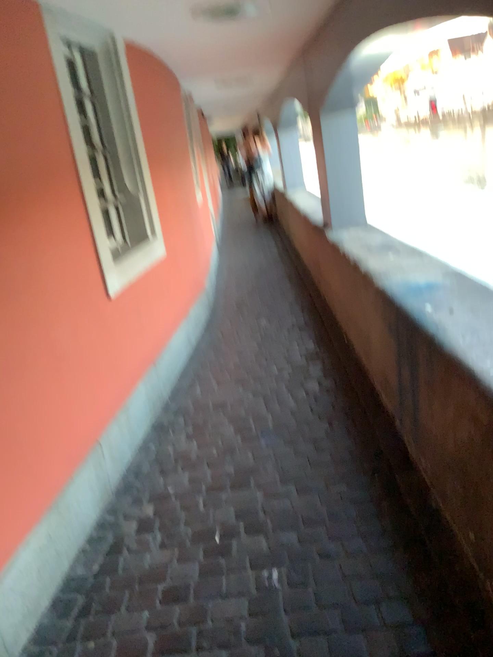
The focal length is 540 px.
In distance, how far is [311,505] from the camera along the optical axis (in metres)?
2.07

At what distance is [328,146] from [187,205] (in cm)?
120

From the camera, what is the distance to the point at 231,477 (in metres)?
2.33

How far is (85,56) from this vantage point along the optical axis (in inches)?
113

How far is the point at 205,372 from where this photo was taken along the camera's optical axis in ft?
11.4

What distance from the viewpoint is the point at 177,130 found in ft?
14.6

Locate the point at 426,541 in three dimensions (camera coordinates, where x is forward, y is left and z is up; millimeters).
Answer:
(1801, -598, -729)

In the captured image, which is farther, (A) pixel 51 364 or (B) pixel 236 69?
(B) pixel 236 69

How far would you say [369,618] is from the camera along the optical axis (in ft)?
5.13

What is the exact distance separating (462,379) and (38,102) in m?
1.82

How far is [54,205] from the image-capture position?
84.1 inches

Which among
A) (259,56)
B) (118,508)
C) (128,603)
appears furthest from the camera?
(259,56)

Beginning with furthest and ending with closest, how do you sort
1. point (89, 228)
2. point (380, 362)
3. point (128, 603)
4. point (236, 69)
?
point (236, 69), point (380, 362), point (89, 228), point (128, 603)

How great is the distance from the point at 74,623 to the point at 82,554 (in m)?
0.30

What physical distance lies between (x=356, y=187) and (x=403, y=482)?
2734 millimetres

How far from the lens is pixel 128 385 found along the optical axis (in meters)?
2.76

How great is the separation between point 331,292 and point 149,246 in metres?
1.36

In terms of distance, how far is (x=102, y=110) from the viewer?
3.07m

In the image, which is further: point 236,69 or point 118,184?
point 236,69

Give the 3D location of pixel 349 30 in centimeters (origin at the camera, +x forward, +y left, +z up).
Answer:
(252, -48, 134)

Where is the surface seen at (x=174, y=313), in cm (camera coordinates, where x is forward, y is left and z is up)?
(373, 48, 6)

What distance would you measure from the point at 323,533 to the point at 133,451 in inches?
43.0
